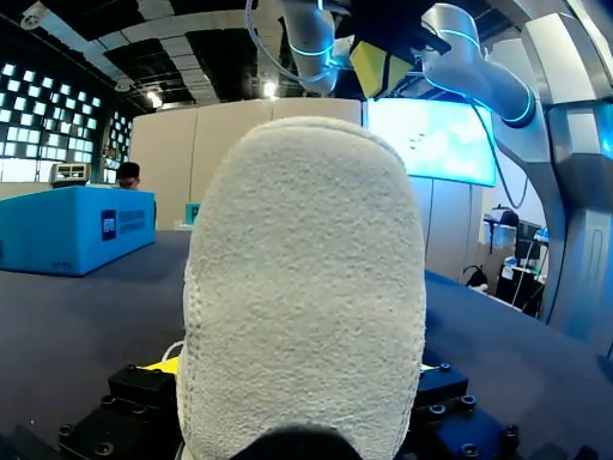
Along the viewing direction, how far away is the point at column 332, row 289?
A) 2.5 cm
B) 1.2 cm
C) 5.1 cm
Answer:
C
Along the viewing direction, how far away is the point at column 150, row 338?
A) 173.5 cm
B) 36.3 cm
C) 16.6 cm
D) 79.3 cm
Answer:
C
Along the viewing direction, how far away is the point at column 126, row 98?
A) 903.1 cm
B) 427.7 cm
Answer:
B
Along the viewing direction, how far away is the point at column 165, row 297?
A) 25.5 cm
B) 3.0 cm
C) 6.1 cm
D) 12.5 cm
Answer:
A
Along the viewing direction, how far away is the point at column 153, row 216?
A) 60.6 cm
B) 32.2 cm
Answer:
A
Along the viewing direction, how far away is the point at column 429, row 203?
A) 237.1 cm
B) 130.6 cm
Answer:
A
